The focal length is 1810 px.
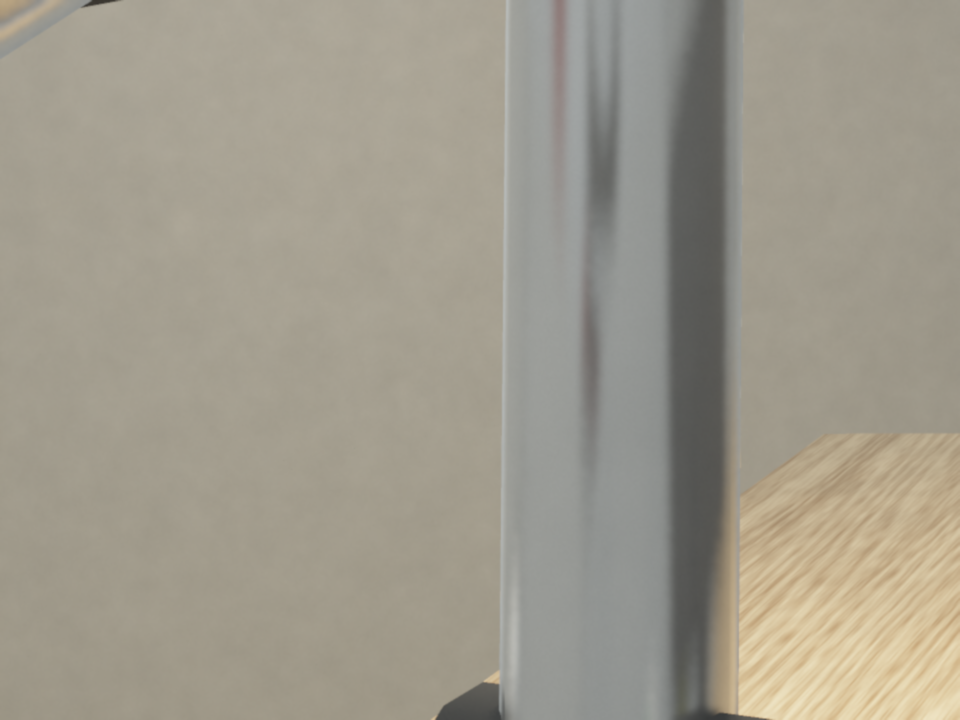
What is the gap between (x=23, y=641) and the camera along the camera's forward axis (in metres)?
2.649

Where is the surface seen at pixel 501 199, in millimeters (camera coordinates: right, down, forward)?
(31, -235, 2651)

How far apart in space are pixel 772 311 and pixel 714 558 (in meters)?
2.262

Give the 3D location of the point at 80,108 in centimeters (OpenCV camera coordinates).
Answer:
(-56.1, -35.3, 254.3)

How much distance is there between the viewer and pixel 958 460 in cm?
154.9

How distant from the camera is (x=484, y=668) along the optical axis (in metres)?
2.759

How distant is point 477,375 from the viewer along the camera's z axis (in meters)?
2.687

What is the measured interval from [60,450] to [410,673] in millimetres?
621

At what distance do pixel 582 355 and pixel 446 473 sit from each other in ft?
7.241

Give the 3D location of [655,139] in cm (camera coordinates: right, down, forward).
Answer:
(4.9, -6.1, 50.3)

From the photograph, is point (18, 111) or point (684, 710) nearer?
point (684, 710)

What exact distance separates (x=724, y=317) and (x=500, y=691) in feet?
0.422

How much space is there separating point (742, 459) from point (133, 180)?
3.286 feet

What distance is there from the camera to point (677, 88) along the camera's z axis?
1.660ft

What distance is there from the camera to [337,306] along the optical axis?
2640 mm

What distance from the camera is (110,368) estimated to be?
102.59 inches

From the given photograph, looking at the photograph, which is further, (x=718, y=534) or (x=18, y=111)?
(x=18, y=111)

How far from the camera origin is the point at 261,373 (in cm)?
263.9

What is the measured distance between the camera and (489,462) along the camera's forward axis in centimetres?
271.0

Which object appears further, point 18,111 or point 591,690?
point 18,111

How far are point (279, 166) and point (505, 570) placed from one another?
83.35 inches
